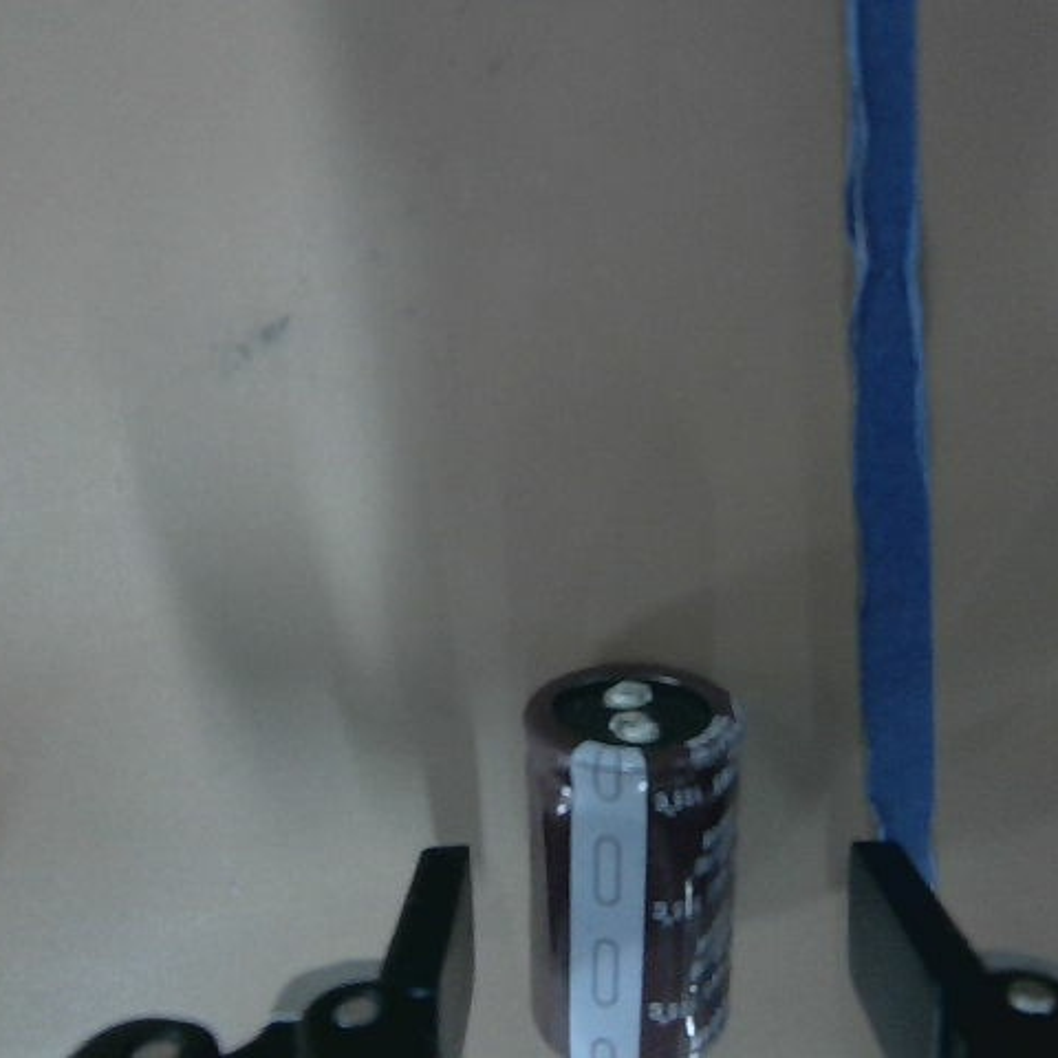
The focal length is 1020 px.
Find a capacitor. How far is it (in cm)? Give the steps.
Location: (631, 743)
Edges: (532, 861), (732, 861)
Size in the image = 732 - 532 = 200 px
Physical size ≈ 2.7 cm
Distance from the camera = focal length · physical size / size in the image = 1020 · 2.7 / 200 = 13.8 cm
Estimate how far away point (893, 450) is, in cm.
14.5
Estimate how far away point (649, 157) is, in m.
0.134
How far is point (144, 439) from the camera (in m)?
0.146
